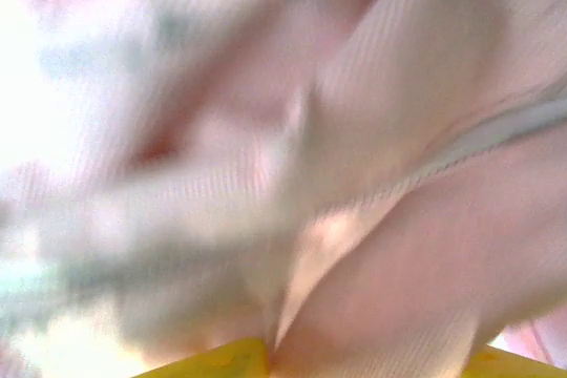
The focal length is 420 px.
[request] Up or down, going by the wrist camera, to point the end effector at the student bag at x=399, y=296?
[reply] Up.
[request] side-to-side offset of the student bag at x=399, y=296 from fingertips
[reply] Right by 1.0 centimetres.
